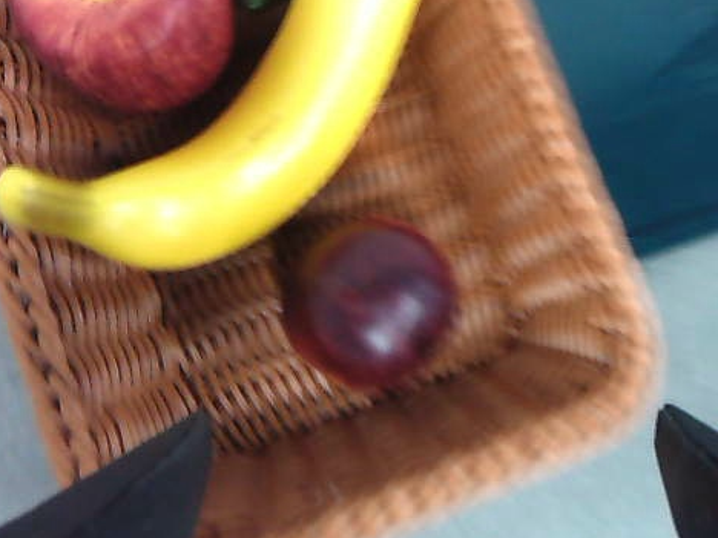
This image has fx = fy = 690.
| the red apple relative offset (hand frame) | left 10 cm; up 7 cm; forward 13 cm |
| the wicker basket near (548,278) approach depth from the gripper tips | 15 cm |
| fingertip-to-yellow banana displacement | left 6 cm; up 3 cm; forward 14 cm |
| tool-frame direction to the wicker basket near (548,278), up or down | down |
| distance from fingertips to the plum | 10 cm |
